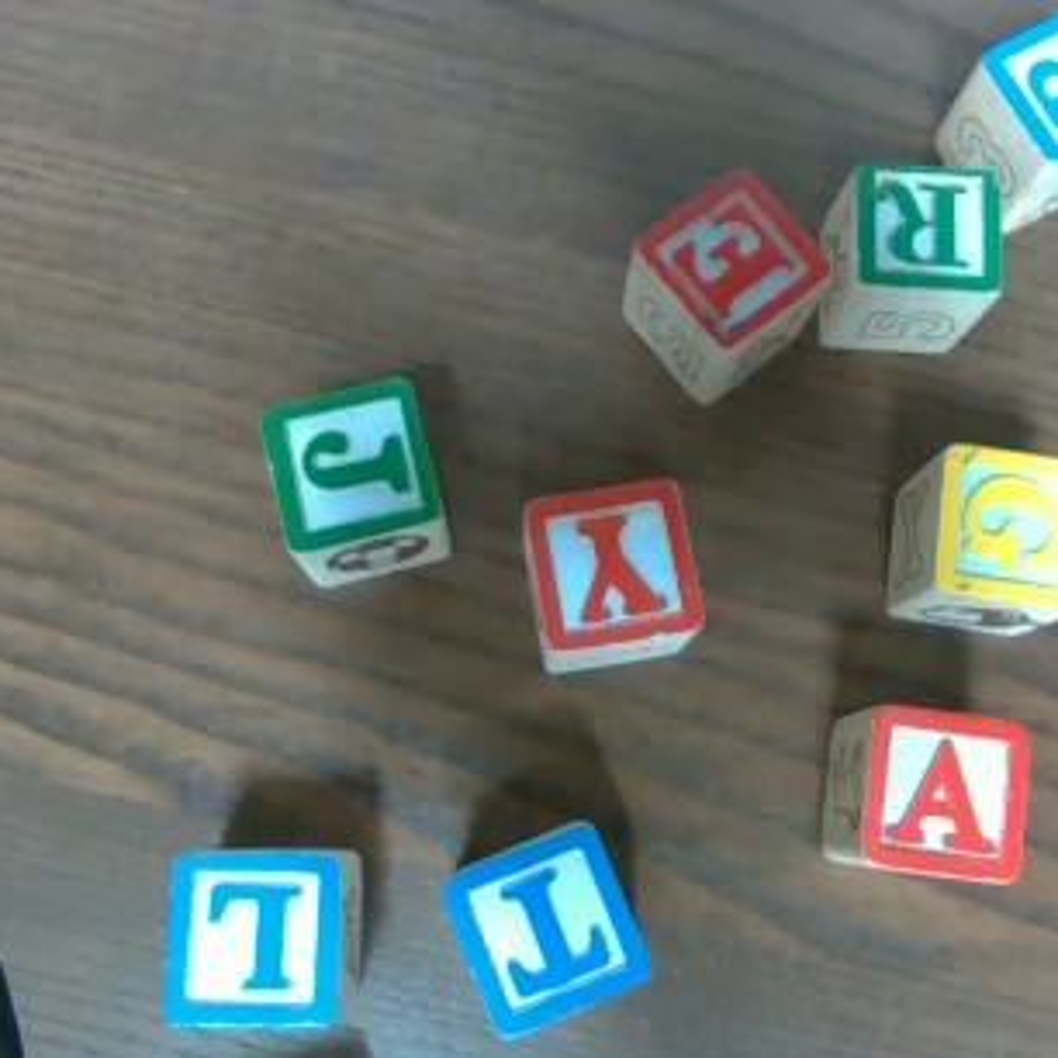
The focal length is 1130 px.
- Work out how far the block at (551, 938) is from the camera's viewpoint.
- 8 in.
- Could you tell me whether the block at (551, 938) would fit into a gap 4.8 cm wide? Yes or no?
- Yes.
